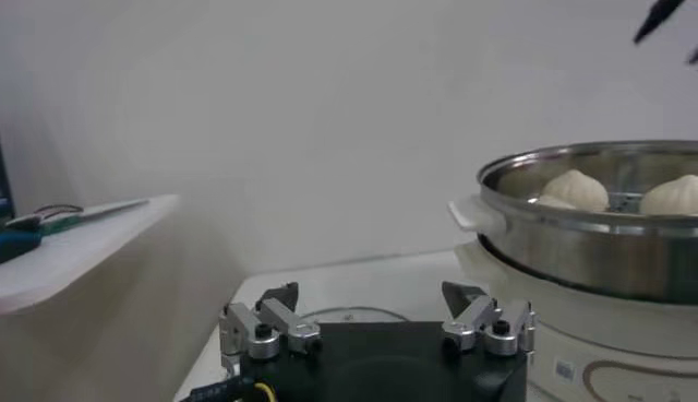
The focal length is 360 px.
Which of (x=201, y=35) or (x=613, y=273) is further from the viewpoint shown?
(x=201, y=35)

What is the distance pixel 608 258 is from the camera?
287mm

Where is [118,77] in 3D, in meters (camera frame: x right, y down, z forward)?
(-0.423, -0.229, 0.640)

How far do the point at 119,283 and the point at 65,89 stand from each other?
15.63 inches

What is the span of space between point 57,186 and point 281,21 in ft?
1.791

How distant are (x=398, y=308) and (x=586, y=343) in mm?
289

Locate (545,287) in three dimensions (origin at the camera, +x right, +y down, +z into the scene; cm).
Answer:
(18.1, 7.8, 33.4)

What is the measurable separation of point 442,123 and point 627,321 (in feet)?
1.473

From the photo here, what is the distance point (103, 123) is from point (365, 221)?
0.532 m

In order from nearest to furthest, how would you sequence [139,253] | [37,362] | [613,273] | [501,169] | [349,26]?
[613,273] < [501,169] < [349,26] < [139,253] < [37,362]

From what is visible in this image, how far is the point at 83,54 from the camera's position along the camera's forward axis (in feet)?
2.062

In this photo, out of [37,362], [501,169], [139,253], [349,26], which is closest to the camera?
[501,169]

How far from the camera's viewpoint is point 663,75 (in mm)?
644

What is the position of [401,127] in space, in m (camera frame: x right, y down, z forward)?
(0.092, -0.143, 0.668)

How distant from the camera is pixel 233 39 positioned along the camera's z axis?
0.623 metres

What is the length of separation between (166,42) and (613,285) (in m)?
0.726

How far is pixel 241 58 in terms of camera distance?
0.632 meters

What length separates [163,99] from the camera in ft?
2.142

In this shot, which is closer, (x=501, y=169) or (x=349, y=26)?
(x=501, y=169)

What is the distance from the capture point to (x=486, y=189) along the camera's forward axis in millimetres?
381

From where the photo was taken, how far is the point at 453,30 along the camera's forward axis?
61.7cm

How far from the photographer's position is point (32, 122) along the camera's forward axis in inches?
26.13

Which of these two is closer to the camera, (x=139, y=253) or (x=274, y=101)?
(x=274, y=101)
